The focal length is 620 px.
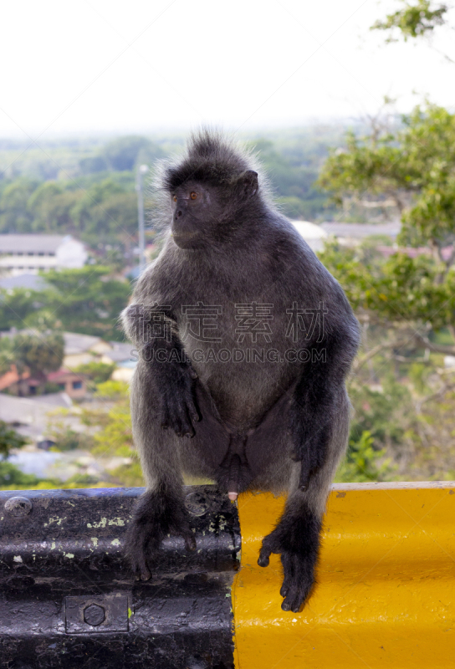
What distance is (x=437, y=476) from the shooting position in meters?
8.60

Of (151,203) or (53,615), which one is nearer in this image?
(53,615)

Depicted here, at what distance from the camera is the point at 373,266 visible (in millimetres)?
8227

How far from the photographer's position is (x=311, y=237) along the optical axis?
22.9 ft

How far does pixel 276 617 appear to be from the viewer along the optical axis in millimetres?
1999

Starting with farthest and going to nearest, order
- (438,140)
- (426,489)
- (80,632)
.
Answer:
(438,140) > (426,489) > (80,632)

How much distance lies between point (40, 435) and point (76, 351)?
2328 mm

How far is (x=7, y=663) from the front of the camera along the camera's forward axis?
1833 millimetres

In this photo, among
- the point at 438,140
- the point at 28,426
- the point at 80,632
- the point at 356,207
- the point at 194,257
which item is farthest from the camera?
the point at 28,426

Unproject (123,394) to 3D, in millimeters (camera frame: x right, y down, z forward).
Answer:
(-2420, 1390, 14305)

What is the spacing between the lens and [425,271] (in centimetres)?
717

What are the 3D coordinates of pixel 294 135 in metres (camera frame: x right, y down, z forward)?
(1.33, -3.91, 12.12)

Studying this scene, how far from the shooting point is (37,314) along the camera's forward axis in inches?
639

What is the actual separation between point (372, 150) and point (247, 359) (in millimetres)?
6111

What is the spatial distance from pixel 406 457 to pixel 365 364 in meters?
1.97

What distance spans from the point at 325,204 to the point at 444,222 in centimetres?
210

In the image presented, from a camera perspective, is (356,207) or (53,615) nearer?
(53,615)

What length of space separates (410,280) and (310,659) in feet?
19.0

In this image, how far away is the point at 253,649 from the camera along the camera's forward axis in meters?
1.92

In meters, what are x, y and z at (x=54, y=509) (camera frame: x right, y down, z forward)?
(-0.57, 0.57, 2.02)

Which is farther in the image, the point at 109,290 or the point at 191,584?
the point at 109,290

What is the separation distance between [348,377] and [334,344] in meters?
0.19

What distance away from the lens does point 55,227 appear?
18.2 metres
